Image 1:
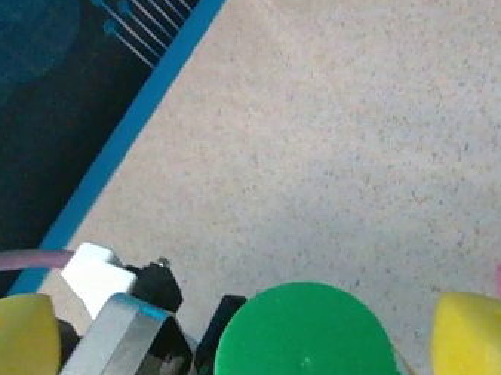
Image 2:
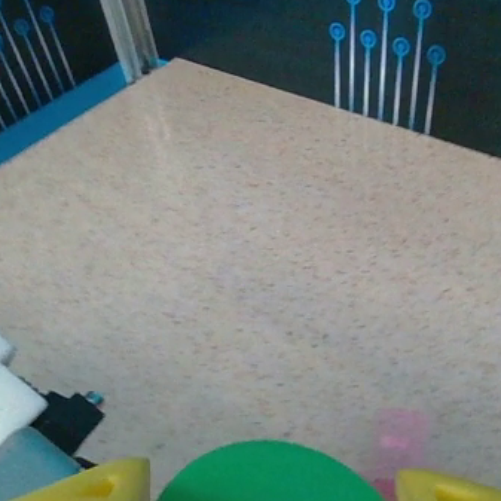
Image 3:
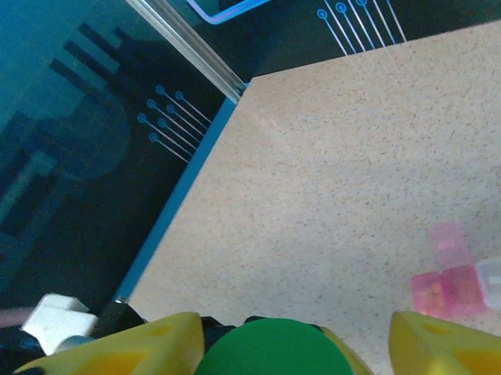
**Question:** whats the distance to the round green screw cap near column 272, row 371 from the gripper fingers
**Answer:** about 1.8 cm

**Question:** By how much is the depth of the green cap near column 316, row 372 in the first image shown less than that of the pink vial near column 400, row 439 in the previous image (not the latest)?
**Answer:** 25.0 cm

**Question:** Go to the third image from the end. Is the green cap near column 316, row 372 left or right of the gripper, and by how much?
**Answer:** right: 1.6 cm

